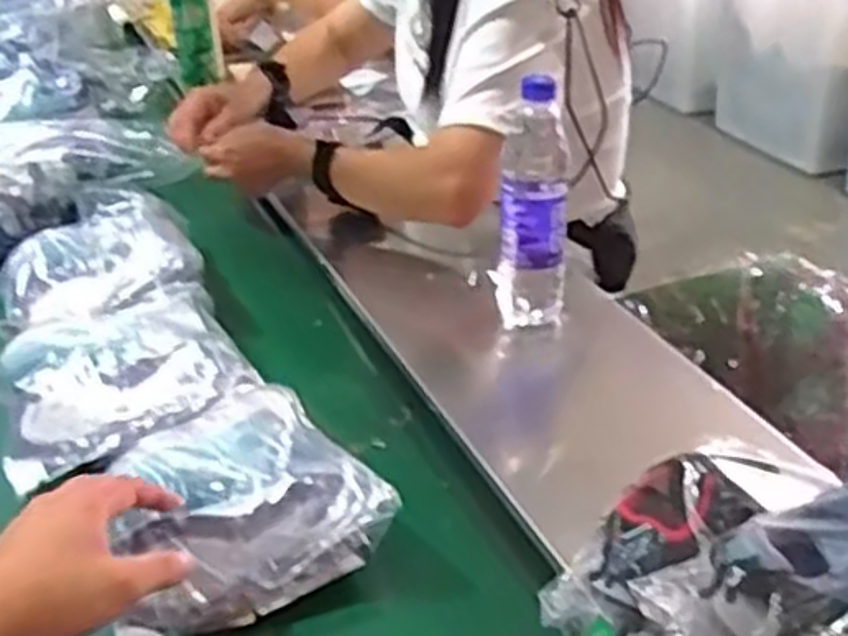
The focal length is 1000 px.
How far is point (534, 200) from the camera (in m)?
0.909
